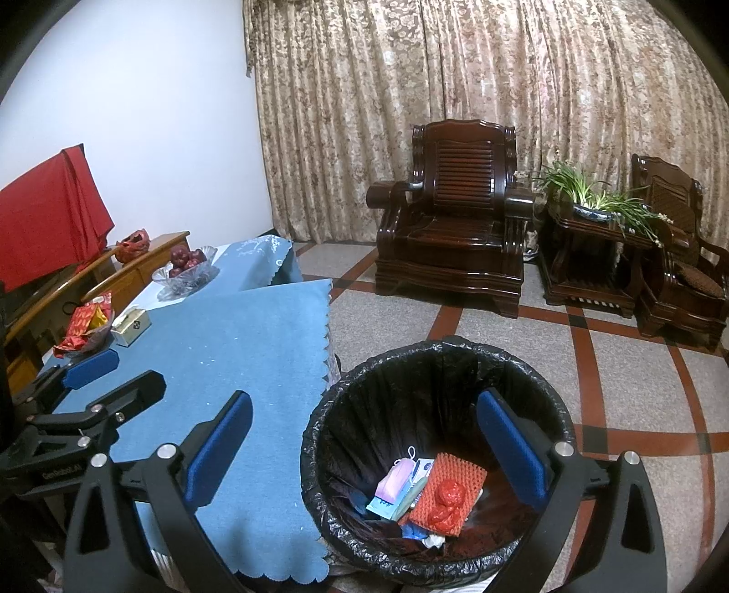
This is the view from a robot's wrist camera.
which one closer to camera, point (537, 123) or point (387, 108)?
point (537, 123)
Which has the lower depth value, point (274, 119) or point (497, 192)?
point (497, 192)
what depth is point (579, 329) at
Report lengths in metres.
1.13
Under 2 metres from the camera, point (389, 239)? Return a boolean.
true
